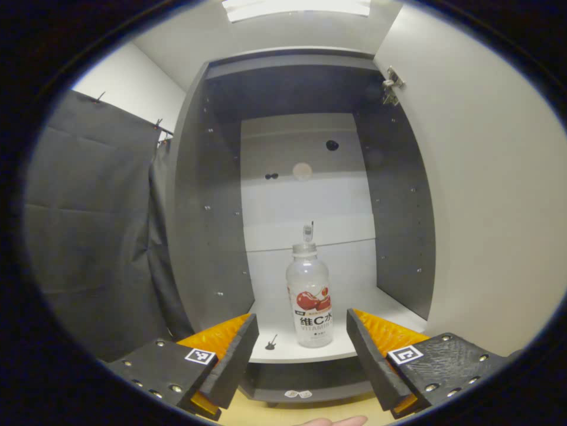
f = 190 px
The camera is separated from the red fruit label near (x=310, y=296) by 27.5 cm.
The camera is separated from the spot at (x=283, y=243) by 53.5 cm.
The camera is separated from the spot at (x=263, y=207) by 54.2 cm.
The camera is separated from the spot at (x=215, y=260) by 34.9 cm.
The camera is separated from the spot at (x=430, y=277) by 24.8 cm.
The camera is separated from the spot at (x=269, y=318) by 42.4 cm.
